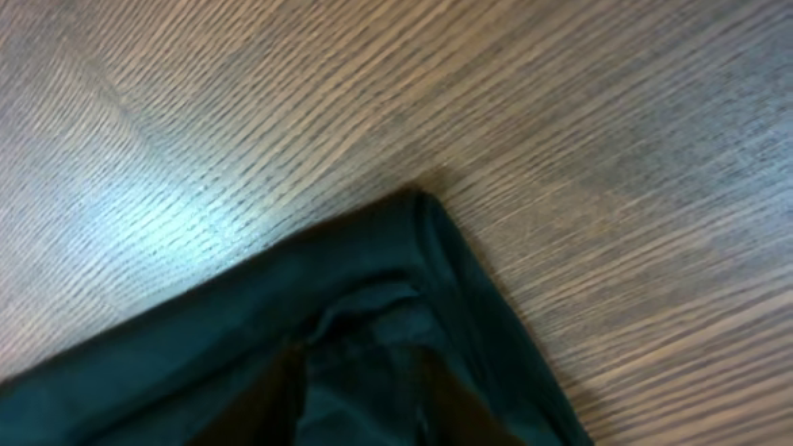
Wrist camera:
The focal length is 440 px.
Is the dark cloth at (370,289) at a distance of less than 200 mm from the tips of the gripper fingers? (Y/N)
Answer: Y
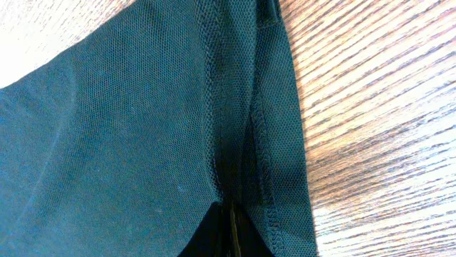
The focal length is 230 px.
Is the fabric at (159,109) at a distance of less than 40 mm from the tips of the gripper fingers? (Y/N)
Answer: N
